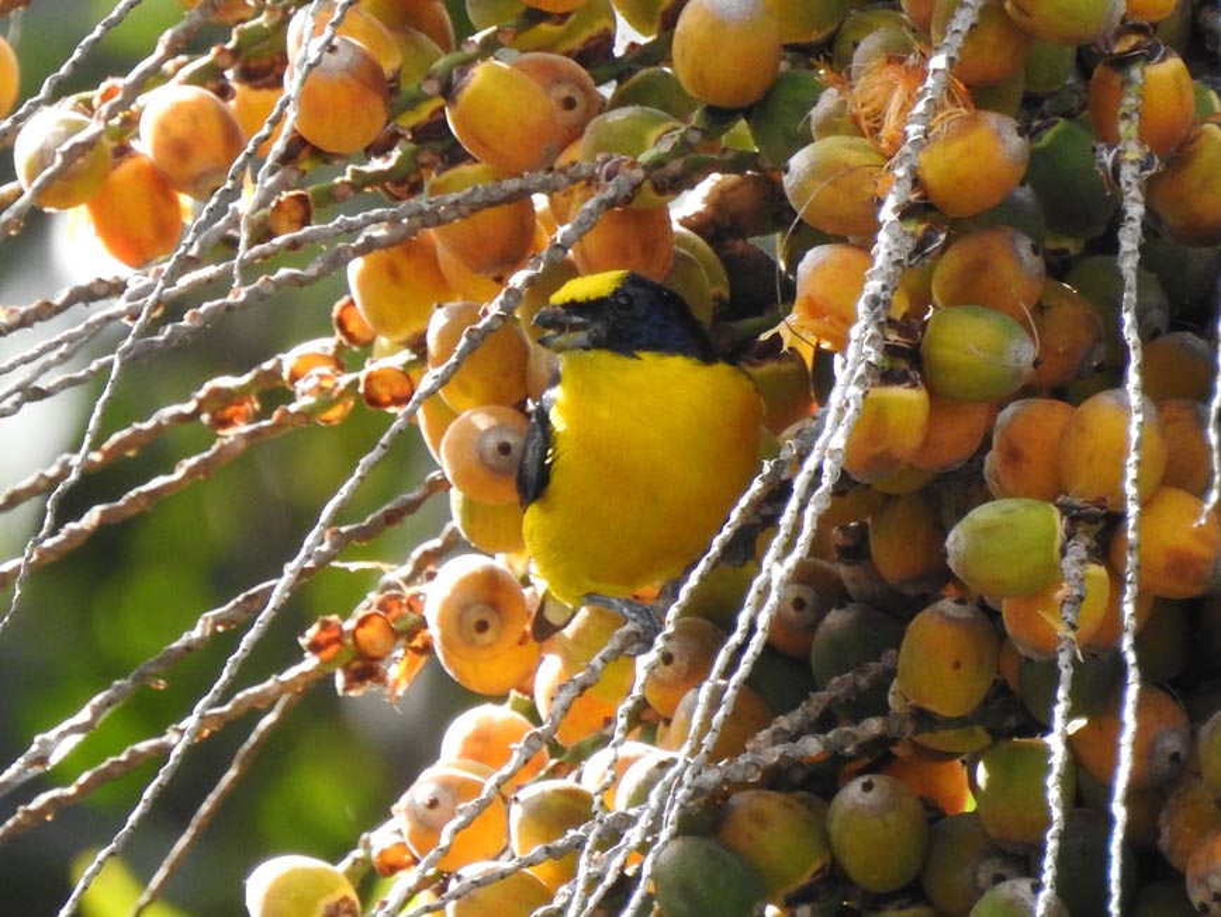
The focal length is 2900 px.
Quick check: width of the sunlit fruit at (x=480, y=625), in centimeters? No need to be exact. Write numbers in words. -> Two centimetres.
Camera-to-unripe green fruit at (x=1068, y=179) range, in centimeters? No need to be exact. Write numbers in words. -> Forty-six centimetres.
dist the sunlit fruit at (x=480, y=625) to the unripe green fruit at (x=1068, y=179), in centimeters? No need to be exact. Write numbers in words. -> Thirteen centimetres.
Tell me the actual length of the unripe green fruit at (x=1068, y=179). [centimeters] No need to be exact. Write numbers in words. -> Two centimetres.
